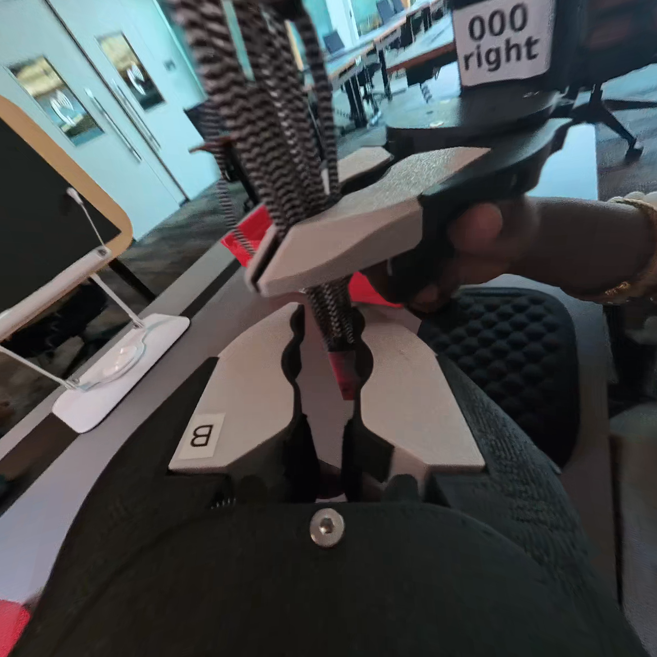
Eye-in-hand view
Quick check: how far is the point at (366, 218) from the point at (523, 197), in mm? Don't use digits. one hundred fourteen millimetres
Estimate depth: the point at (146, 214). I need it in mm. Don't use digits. four thousand three hundred twenty-four millimetres
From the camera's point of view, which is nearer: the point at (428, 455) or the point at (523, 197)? the point at (428, 455)
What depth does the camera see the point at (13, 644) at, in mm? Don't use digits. two hundred six millimetres
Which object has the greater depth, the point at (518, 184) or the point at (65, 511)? the point at (65, 511)
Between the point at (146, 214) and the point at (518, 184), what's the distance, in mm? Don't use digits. five thousand three hundred eleven millimetres
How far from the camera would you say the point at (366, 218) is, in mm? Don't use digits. eighty-eight millimetres
